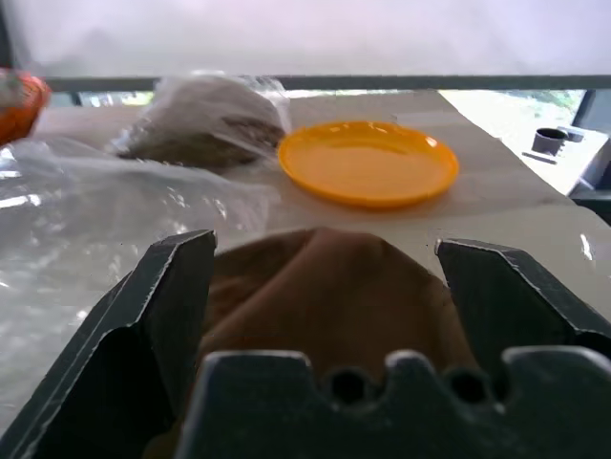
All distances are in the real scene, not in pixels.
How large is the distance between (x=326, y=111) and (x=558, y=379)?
0.586 m

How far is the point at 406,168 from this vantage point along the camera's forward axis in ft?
1.390

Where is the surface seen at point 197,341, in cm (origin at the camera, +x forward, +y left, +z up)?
(8.4, 2.3, -2.5)

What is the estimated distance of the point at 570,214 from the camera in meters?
0.354

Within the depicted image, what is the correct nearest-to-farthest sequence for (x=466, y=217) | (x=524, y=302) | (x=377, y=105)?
(x=524, y=302)
(x=466, y=217)
(x=377, y=105)

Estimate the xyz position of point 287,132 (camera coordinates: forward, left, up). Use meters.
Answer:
(0.492, 0.016, 0.126)

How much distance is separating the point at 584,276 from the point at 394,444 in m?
0.320

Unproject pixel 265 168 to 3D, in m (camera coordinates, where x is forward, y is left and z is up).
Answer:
(0.427, 0.039, 0.068)

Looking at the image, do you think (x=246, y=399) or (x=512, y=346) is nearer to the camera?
(x=246, y=399)

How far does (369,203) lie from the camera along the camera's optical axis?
1.165 feet

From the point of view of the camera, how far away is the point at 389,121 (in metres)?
0.562

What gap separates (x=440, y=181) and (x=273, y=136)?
205mm

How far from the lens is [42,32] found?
745 mm

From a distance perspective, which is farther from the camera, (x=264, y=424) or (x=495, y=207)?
(x=495, y=207)

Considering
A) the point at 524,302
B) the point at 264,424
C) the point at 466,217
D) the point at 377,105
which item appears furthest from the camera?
the point at 377,105

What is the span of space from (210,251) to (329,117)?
516mm

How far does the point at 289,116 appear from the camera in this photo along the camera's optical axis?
22.68 inches

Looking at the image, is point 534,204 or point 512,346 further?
point 534,204

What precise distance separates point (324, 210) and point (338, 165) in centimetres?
9.1

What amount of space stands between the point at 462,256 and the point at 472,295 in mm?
10

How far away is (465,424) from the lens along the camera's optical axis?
1.77 inches

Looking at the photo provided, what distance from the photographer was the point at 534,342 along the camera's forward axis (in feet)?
0.217

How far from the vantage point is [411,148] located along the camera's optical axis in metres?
0.463
